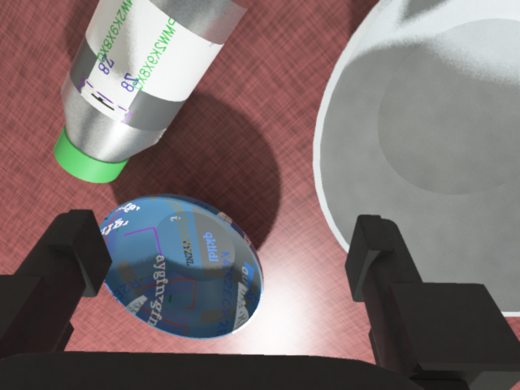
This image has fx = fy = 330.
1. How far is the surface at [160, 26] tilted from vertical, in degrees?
approx. 73°
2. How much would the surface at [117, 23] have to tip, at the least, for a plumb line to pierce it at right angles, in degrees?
approx. 14°
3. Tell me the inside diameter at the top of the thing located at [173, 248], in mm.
approx. 90 millimetres
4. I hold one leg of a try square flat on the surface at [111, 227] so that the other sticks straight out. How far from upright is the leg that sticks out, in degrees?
approx. 64°
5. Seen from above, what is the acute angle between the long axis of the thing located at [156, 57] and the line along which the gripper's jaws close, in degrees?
approx. 52°
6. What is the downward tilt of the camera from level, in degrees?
approx. 61°
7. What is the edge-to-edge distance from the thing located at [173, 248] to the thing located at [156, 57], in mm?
approx. 12 millimetres
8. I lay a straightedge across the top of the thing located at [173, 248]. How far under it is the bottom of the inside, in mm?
approx. 25 millimetres
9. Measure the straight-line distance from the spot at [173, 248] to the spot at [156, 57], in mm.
approx. 117 millimetres
